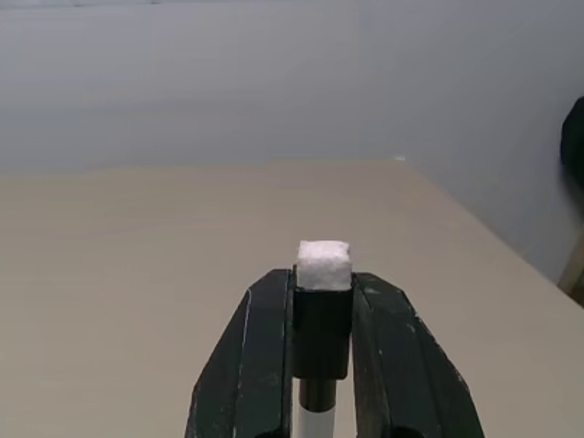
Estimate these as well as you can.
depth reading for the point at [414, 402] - 0.082 m.
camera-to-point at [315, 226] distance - 0.750 m.
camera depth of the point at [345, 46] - 1.326 m.
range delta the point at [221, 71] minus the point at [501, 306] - 0.739 m.
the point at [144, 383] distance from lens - 0.441 m.
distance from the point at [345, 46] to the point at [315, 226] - 0.710 m.
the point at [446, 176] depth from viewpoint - 1.518 m.
